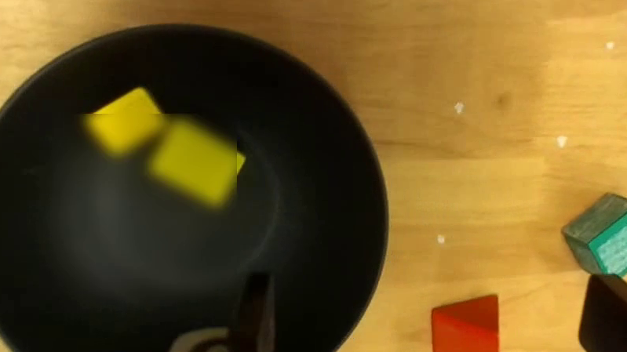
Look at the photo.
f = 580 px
To swap the places of the red block seen at (465,321) and the small yellow block seen at (124,123), which way in the image must the small yellow block seen at (124,123) move, left or right?
a. left b. right
b. right

To push the small yellow block seen at (124,123) toward the red block seen at (465,321), should I put my hand on the right or left side of the small yellow block seen at (124,123), as seen from the camera?
a. left b. right
a. left

